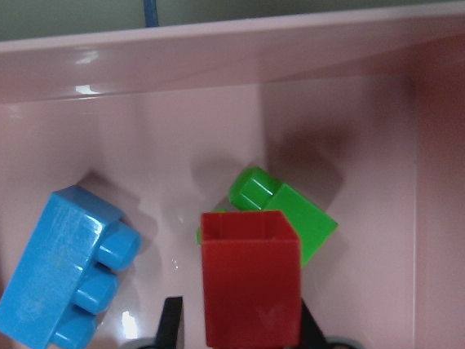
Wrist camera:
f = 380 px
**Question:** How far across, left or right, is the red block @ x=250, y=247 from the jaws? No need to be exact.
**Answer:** Right by 2 millimetres

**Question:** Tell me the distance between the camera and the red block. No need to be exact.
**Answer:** 120 millimetres

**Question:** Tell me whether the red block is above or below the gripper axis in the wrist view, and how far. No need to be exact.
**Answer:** Up by 42 millimetres

